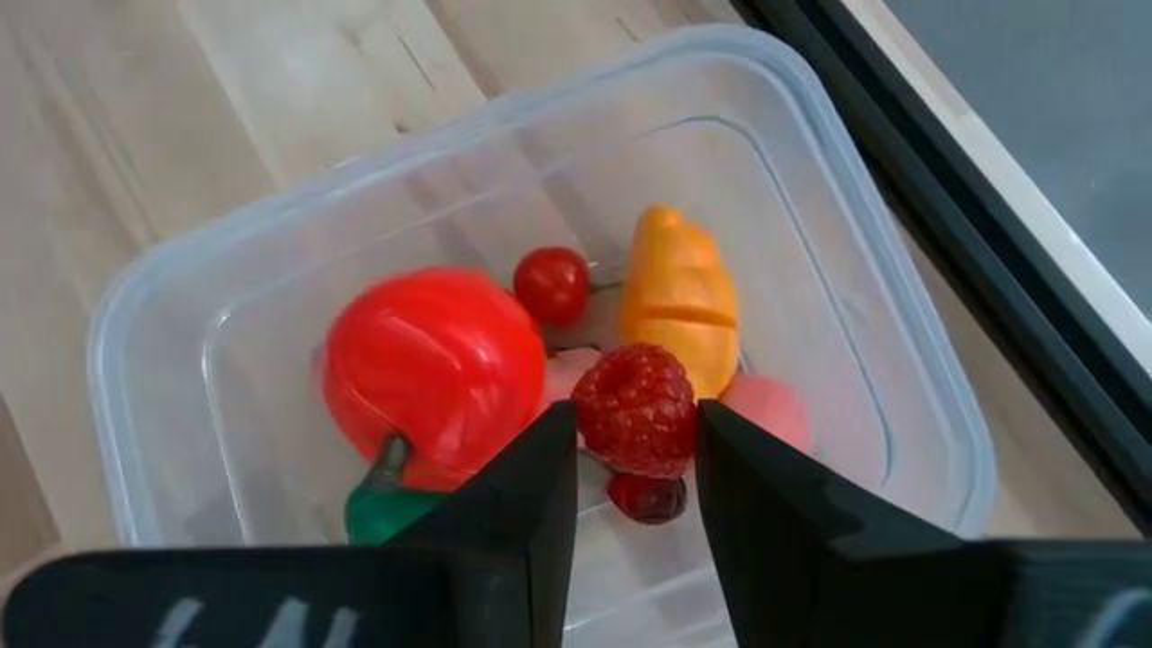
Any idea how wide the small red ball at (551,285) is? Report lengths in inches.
1 inch.

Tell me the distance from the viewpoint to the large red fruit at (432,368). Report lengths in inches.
5 inches.

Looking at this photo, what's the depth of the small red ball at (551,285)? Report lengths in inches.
7 inches.

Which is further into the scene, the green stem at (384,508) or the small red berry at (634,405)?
The green stem.

